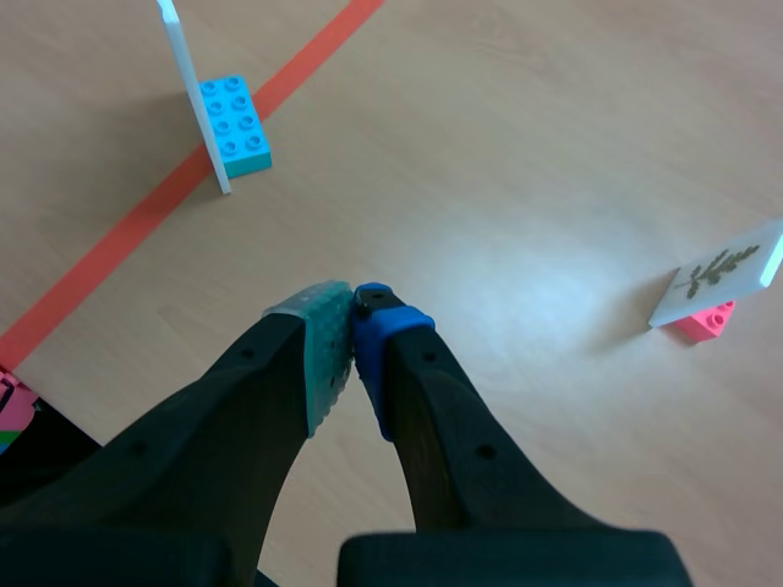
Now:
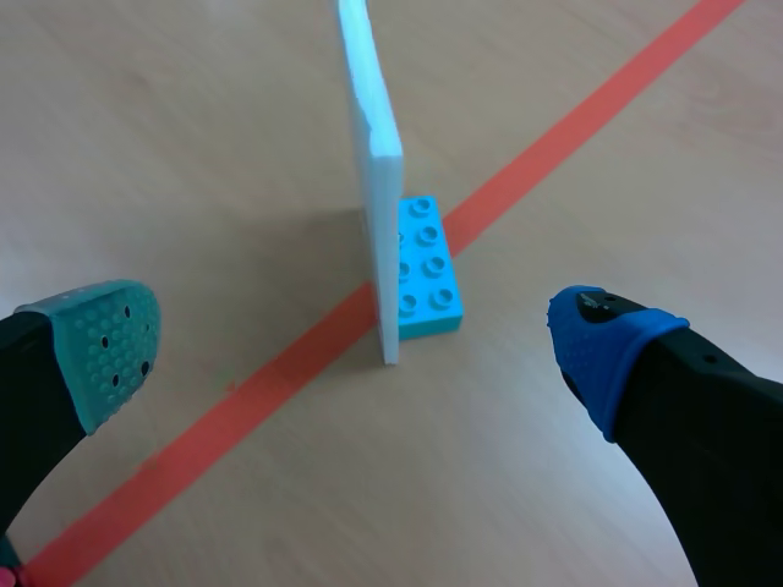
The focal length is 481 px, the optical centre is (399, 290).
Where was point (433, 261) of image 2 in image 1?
[245, 119]
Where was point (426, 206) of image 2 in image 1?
[236, 82]
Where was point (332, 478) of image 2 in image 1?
[197, 267]
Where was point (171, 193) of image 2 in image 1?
[28, 88]
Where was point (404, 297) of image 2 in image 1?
[227, 144]
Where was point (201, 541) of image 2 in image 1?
[113, 317]
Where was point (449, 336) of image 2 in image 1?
[267, 172]
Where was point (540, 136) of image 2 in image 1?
[319, 31]
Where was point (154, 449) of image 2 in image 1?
[64, 269]
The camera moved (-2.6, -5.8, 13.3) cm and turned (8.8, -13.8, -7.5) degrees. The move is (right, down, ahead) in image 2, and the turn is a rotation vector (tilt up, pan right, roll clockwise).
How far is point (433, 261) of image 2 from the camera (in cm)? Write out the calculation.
In image 1: (245, 119)
Lens distortion: small
With the camera's turn undone = (245, 119) rotated by (-8.8, 13.8, 7.5) degrees = (386, 194)
Shift in y = 194 - 261 = -67 px
Pixels from centre = 194 - 290 = -96 px
Depth = (focal length · move down - pixels from centre · move ahead) / shift = (481 · (-5.8) - (-96) · 13.3) / (-67) = (-2789.8 - (-1276.8)) / (-67) = -1513 / (-67) = 22.6 cm
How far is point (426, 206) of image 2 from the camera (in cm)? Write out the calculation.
In image 1: (236, 82)
Lens distortion: small
With the camera's turn undone = (236, 82) rotated by (-8.8, 13.8, 7.5) degrees = (383, 161)
Shift in y = 161 - 206 = -45 px
Pixels from centre = 161 - 290 = -129 px
Depth = (focal length · move down - pixels from centre · move ahead) / shift = (481 · (-5.8) - (-129) · 13.3) / (-45) = (-2789.8 - (-1715.7)) / (-45) = -1074.1 / (-45) = 23.9 cm
